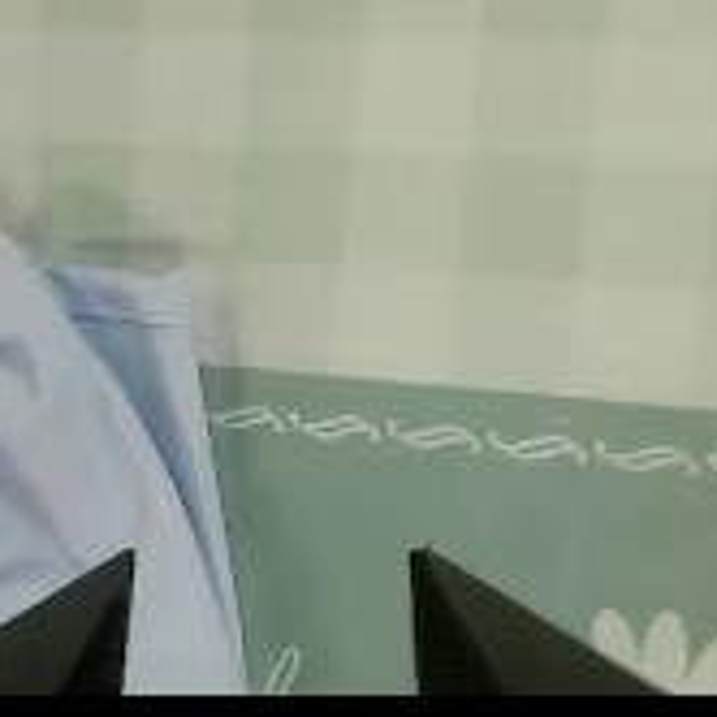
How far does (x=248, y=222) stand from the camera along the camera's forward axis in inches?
13.96

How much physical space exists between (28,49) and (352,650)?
25.3cm

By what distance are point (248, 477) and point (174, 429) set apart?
33 mm

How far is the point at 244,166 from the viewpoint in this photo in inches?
13.89

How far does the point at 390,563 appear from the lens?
35.9 cm

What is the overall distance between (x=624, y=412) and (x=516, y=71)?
0.389 ft

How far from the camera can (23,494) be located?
381mm

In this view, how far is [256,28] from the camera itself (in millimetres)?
346

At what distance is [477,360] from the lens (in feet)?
1.14

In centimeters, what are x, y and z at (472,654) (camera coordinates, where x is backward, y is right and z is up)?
(-15.8, 1.8, -4.7)

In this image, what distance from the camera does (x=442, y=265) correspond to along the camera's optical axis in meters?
0.34

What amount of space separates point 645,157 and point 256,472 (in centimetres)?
17.1

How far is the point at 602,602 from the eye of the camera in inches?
13.63

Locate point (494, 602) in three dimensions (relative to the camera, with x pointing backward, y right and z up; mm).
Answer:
(-168, 23, -41)

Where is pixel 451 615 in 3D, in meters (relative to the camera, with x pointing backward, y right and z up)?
(-0.168, 0.016, -0.043)

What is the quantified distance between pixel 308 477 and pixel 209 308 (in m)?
0.07

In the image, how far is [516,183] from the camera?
338 millimetres

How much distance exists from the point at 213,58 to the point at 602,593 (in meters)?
0.23
